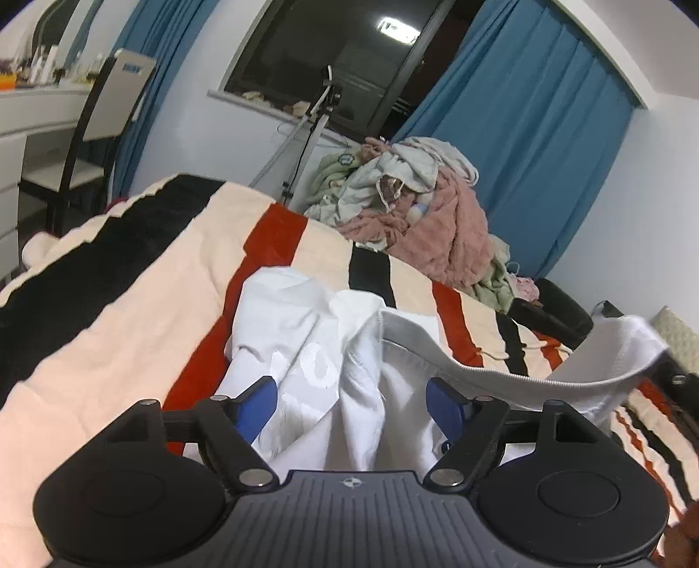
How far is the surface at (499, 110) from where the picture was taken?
148 centimeters
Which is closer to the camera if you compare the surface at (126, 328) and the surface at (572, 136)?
the surface at (126, 328)
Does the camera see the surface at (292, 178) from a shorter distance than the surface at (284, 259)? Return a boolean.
false
